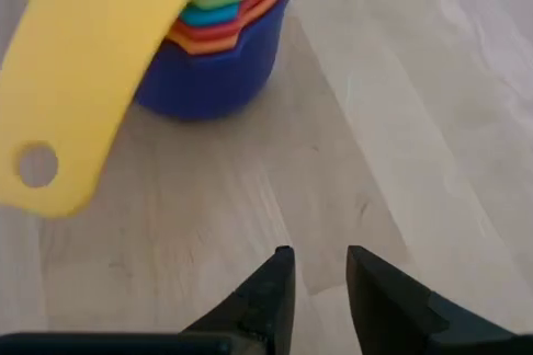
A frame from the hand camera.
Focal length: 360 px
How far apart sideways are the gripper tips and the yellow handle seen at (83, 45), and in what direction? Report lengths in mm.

60 left

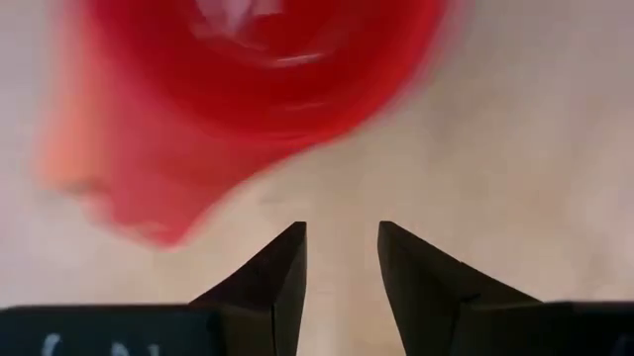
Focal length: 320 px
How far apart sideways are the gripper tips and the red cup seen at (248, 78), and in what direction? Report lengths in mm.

39 left

